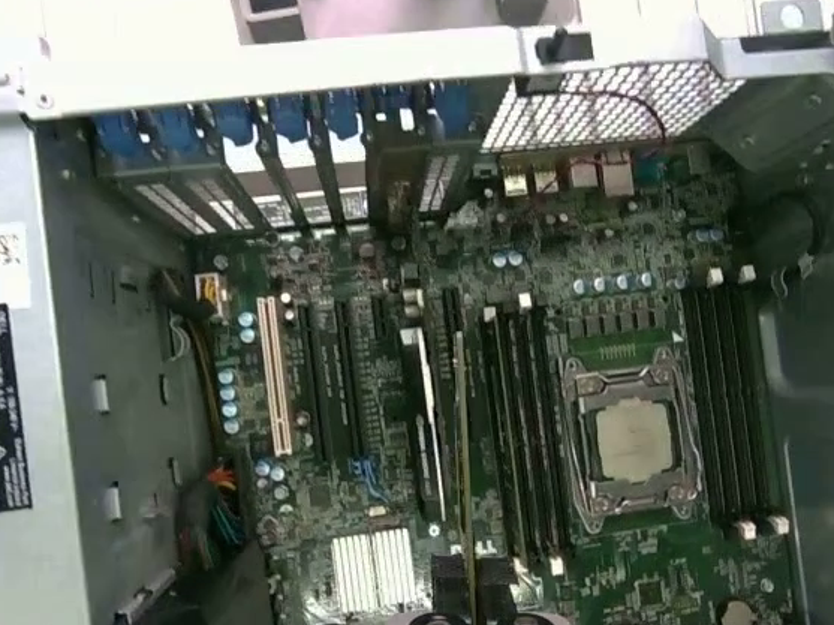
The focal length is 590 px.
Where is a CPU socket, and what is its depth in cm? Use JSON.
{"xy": [634, 447], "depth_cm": 34.3}
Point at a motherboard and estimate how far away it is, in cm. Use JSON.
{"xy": [590, 303], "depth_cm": 35.1}
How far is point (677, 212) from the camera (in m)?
0.357
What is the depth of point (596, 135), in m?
0.303
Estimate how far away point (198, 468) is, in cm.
30.1
